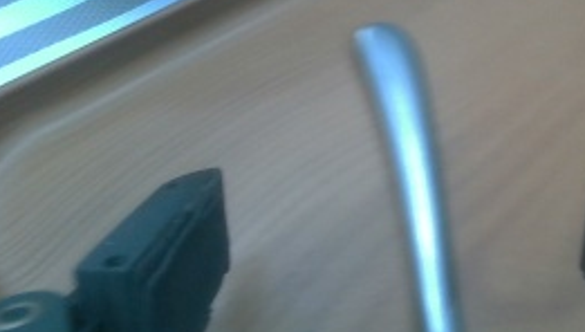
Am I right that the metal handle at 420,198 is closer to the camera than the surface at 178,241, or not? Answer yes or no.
no

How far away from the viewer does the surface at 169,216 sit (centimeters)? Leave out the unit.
8.0

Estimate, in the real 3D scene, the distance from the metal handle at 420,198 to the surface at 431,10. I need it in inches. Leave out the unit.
2.8

